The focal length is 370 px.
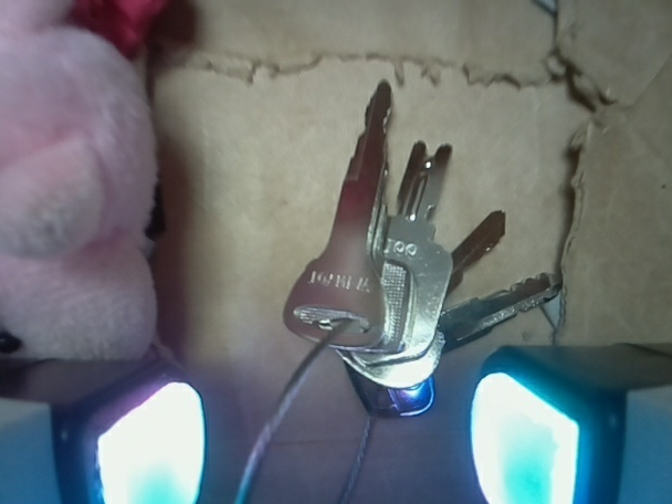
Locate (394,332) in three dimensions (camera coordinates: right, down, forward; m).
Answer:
(0.011, 0.016, 0.072)

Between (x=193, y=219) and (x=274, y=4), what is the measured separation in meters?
0.056

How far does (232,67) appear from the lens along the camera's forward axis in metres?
0.084

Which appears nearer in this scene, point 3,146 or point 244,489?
point 3,146

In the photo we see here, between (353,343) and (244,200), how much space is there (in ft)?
0.132

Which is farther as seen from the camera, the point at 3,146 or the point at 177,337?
the point at 177,337

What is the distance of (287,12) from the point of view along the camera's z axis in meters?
0.086

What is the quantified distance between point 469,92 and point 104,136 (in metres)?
0.078

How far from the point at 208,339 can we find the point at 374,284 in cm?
4.1

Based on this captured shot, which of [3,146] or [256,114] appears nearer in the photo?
[3,146]

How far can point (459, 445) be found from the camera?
0.273 ft

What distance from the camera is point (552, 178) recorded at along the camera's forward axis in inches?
3.40

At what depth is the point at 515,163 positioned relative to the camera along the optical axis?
86 mm

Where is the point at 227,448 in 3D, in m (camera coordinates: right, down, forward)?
(-0.025, 0.046, 0.082)

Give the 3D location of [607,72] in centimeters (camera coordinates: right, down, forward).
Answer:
(6.8, -4.5, 8.6)

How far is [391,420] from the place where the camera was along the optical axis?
8.3 centimetres

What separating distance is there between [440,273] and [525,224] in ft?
0.092

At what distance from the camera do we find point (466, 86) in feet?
0.284

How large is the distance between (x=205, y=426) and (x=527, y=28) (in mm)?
124

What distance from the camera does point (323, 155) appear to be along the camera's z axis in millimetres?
85

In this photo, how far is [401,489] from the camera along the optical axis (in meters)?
0.082
